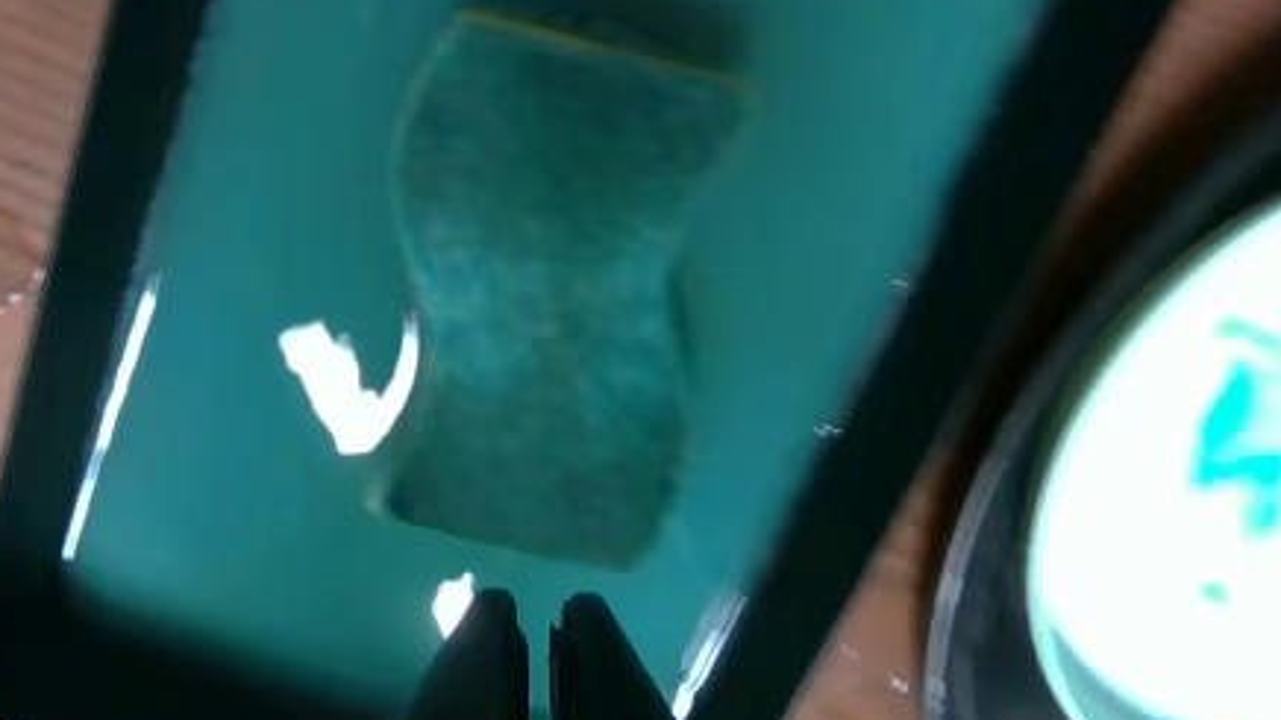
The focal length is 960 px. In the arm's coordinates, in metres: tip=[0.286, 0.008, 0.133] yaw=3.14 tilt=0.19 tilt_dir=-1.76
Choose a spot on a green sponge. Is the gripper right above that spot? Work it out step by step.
Green sponge: pixel (547, 286)
Where the gripper would land: (515, 309)
Gap right in the image ≈ 0.007 m
Gap up in the image ≈ 0.006 m
Image right, in the arm's axes = (cos(yaw), sin(yaw)) = (cos(3.14), sin(3.14)) = (-1.000, 0.002)
Image up, in the arm's axes = (-sin(yaw), cos(yaw)) = (-0.002, -1.000)
Move = gap right × image right + gap up × image up = 0.007 × (-1.000, 0.002) + 0.006 × (-0.002, -1.000) = (-0.007, -0.006) m
Goal = tip + move = (0.286, 0.008) + (-0.007, -0.006) = (0.279, 0.002) m
Distance to move = √((-0.007)² + (-0.006)²) = 0.009 m
Lined up (within 0.02 m)? 0.009 < 0.02, so yes
